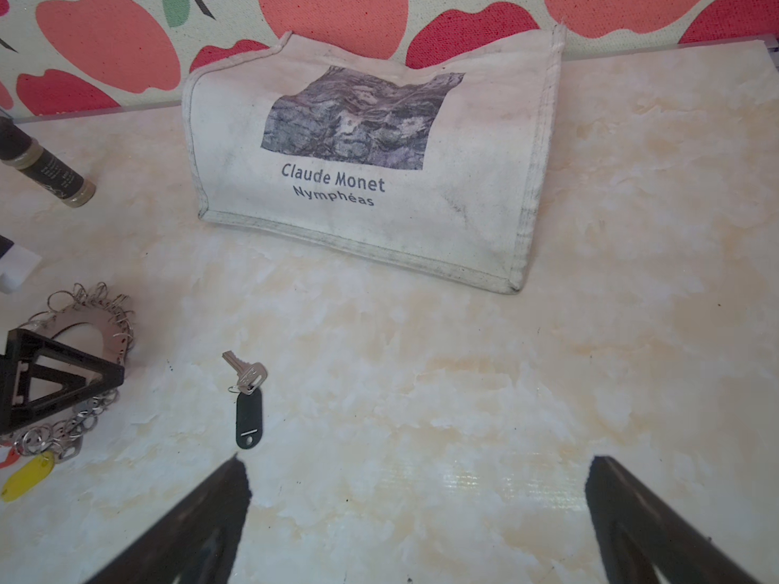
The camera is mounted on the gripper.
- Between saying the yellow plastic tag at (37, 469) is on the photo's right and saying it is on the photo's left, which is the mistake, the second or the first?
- The first
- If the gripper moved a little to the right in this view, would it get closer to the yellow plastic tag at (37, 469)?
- No
